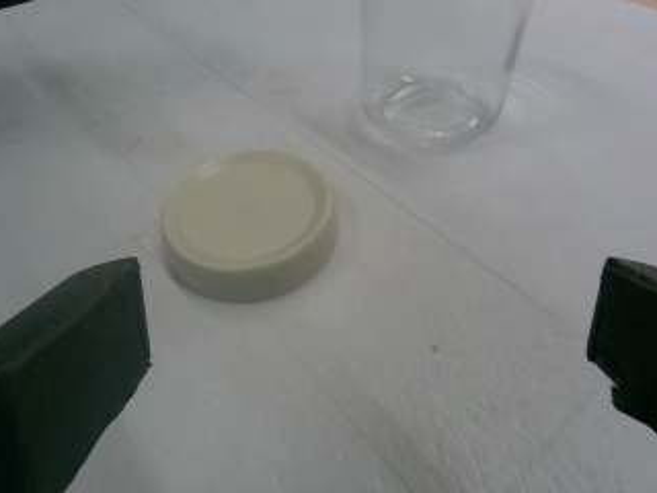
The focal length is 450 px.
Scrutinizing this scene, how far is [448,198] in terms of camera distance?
0.762 ft

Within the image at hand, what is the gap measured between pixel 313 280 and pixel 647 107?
0.768 ft

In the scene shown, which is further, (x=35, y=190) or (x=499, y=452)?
(x=35, y=190)

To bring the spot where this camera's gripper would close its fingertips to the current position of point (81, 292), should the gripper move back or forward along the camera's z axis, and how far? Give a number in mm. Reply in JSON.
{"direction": "back", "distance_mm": 41}

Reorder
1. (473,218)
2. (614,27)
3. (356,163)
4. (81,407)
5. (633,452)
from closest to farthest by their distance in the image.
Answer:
(81,407), (633,452), (473,218), (356,163), (614,27)

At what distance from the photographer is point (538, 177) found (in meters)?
0.24

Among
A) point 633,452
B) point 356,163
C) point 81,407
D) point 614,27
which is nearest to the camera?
point 81,407

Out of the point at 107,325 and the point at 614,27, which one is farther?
the point at 614,27

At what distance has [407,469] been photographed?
0.501ft

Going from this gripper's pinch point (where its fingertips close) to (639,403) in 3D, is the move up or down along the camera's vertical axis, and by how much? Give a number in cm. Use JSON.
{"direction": "down", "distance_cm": 2.0}

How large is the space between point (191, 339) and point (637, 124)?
0.897 ft

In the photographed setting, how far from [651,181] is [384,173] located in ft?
0.45

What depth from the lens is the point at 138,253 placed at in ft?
0.72

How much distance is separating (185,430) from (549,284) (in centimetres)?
16.1

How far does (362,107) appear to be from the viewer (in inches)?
11.37

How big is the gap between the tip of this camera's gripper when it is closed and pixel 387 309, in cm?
8.4

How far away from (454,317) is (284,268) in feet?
0.25

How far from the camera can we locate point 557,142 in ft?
0.84

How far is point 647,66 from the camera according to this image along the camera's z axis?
0.30m

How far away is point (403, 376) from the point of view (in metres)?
0.17

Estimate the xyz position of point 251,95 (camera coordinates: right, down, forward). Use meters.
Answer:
(-0.053, -0.103, 0.305)

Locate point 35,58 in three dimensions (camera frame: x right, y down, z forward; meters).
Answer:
(-0.233, -0.149, 0.350)

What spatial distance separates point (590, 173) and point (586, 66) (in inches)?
4.43

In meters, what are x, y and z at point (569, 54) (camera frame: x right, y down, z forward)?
(0.171, -0.136, 0.315)

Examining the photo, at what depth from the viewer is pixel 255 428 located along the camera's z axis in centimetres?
16.4

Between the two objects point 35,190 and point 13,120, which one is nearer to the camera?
point 35,190

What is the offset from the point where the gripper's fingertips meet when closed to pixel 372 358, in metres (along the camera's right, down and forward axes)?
(0.010, 0.038, 0.067)
